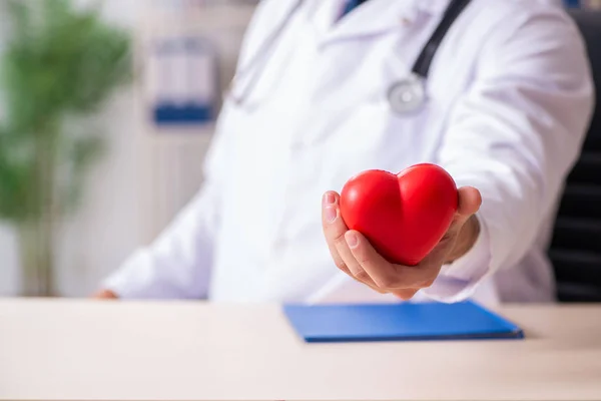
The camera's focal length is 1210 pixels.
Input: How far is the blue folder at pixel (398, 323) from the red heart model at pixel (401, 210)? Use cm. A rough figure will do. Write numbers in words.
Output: Twenty-three centimetres
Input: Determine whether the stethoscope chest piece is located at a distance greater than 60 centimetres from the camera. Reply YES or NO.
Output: YES
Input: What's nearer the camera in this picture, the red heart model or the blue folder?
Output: The red heart model
